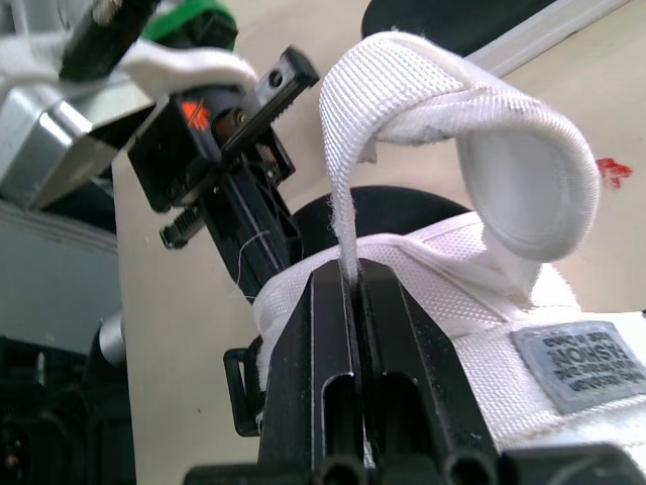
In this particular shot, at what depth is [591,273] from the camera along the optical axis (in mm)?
139

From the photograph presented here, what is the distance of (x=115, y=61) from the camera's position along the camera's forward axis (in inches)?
4.36

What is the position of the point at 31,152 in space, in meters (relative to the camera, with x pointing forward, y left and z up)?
(0.108, 0.081, 0.026)

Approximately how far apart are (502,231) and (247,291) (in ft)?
0.305

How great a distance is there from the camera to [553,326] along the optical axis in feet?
0.328

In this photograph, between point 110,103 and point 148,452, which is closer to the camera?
point 110,103

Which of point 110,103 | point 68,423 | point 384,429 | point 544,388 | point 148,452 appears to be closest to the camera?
point 384,429

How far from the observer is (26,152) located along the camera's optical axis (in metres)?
0.108

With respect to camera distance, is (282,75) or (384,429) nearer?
(384,429)

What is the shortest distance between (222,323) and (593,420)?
0.537 ft

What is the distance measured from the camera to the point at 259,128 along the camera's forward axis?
0.486 feet

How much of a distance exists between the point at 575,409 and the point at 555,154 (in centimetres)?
5.5

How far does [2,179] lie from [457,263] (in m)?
0.132

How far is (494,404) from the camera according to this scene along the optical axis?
83mm

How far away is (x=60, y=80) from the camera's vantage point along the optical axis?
10.6 centimetres

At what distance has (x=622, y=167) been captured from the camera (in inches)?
5.83

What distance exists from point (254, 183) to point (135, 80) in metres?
0.053

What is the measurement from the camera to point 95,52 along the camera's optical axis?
0.103 meters

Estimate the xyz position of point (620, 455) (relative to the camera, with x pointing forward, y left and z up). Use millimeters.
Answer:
(48, -36, -25)

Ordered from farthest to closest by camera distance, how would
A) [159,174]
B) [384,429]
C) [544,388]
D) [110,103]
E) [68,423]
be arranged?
[68,423], [159,174], [110,103], [544,388], [384,429]

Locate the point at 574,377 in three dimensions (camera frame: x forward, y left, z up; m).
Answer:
(0.089, -0.057, -0.030)

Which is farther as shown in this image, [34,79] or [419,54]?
[34,79]
